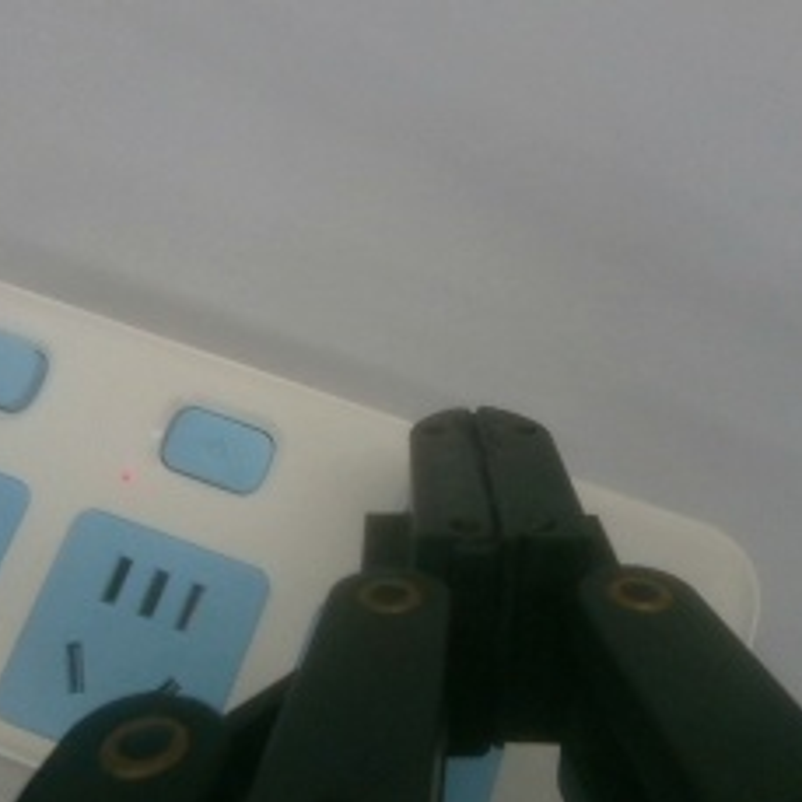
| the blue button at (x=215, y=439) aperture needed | 0.01 m |
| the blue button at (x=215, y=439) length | 0.02 m |
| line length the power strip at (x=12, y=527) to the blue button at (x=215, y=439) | 0.04 m |
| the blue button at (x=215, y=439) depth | 0.13 m |
